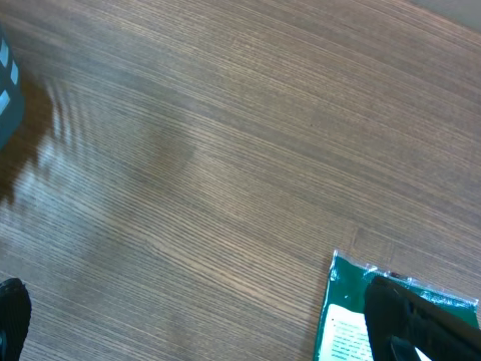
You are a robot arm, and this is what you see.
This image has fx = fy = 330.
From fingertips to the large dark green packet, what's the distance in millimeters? 227 mm
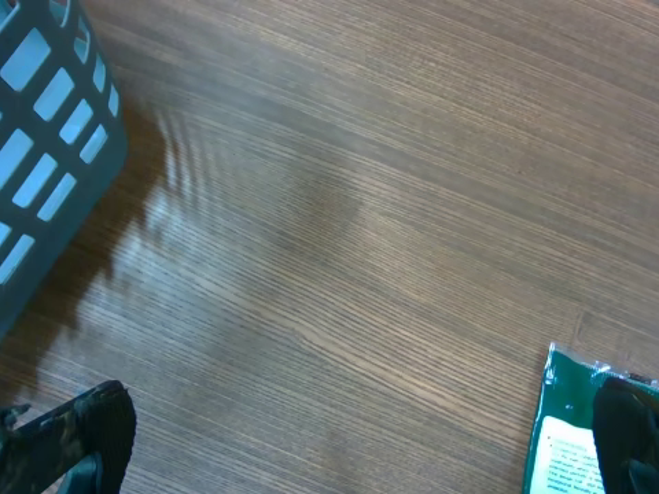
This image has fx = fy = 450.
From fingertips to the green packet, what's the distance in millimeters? 222 mm
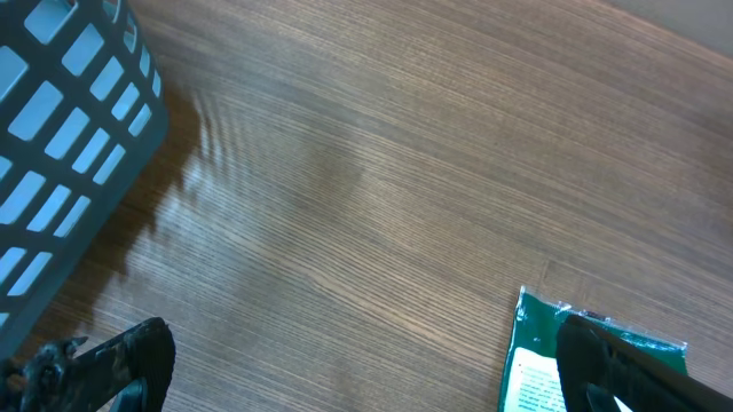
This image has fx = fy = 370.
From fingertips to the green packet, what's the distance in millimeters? 222 mm
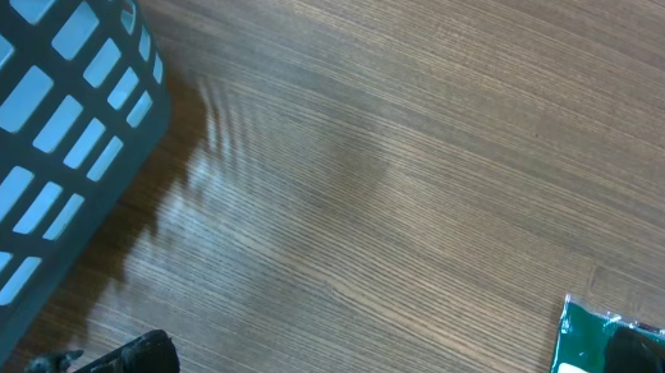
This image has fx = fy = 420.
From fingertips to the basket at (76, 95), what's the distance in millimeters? 188 mm
